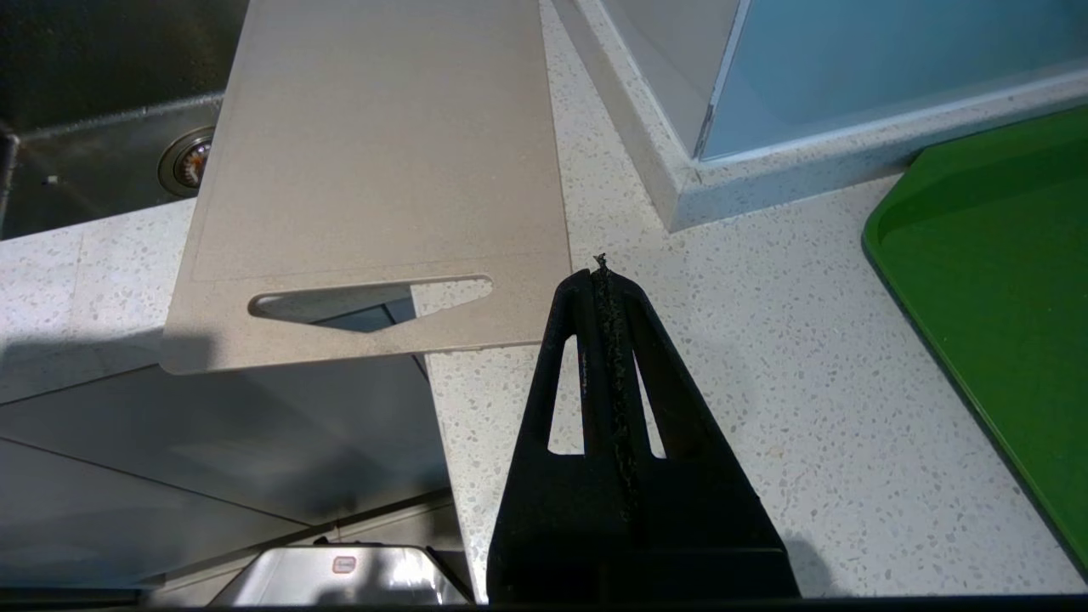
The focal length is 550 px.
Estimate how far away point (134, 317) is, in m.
0.342
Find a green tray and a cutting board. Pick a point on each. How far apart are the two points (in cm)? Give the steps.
Green tray: pixel (976, 228), depth: about 36.4 cm
Cutting board: pixel (379, 188), depth: about 38.1 cm
Gap in the image plane: about 40.7 cm
Depth gap = 38.1 - 36.4 = 1.7 cm
Total distance = sqrt(gap in the image plane^2 + depth gap^2) = sqrt(40.7^2 + 1.7^2) = 40.7 cm
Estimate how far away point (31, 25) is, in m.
0.617
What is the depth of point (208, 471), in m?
0.610
